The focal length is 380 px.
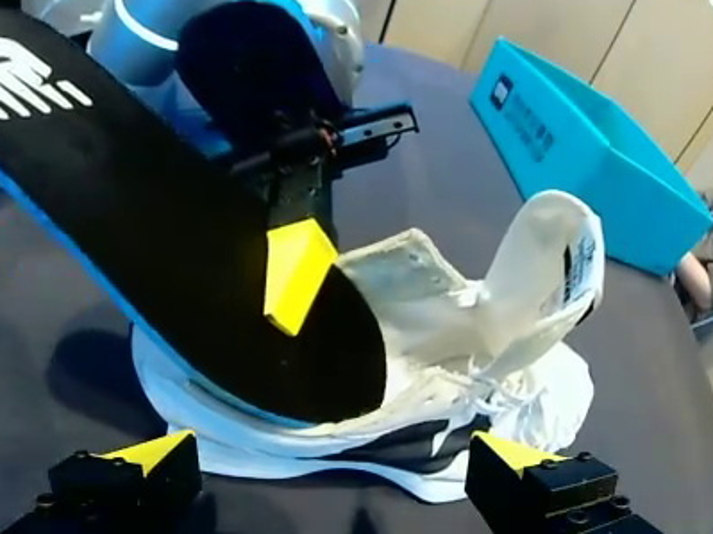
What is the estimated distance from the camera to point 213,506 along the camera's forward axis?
16.4 centimetres

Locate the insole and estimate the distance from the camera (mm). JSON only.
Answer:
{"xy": [133, 184], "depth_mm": 90}

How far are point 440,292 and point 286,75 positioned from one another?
12.5 centimetres

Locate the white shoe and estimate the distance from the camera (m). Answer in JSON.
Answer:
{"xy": [417, 311], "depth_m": 0.181}

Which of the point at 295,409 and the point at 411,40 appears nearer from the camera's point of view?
the point at 295,409

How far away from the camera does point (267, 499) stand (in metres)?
0.175

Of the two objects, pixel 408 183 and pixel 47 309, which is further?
pixel 408 183

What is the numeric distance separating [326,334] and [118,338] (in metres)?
0.153

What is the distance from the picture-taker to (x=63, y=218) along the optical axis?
0.069 metres

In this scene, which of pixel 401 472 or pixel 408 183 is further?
pixel 408 183

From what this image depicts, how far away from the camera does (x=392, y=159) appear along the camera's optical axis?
0.421 metres

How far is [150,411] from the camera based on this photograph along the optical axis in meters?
0.187

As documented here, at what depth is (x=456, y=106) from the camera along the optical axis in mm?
597

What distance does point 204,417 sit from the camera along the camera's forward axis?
133 millimetres

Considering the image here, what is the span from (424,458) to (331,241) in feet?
0.366

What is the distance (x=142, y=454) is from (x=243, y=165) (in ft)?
0.465

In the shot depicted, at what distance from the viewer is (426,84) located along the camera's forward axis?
0.632m

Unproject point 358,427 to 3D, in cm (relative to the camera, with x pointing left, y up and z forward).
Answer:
(-0.1, -6.0, 13.1)

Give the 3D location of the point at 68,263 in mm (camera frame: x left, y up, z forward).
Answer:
(222, 8, 231)
